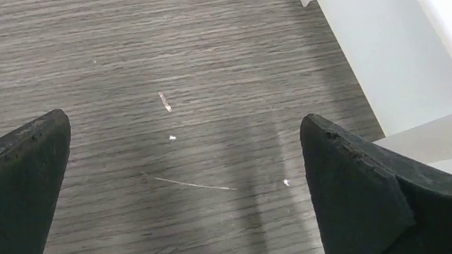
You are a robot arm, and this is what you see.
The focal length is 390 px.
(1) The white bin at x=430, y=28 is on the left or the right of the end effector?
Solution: right
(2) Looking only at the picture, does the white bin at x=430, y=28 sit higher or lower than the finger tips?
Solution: higher
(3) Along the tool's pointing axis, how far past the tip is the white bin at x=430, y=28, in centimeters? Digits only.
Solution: 1.6
